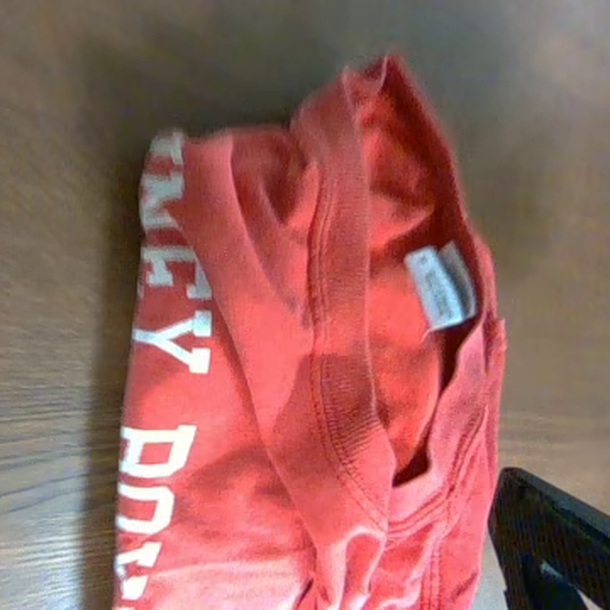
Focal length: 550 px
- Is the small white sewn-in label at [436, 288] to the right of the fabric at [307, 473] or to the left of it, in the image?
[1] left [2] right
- 2
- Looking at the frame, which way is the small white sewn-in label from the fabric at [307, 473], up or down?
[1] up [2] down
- 1
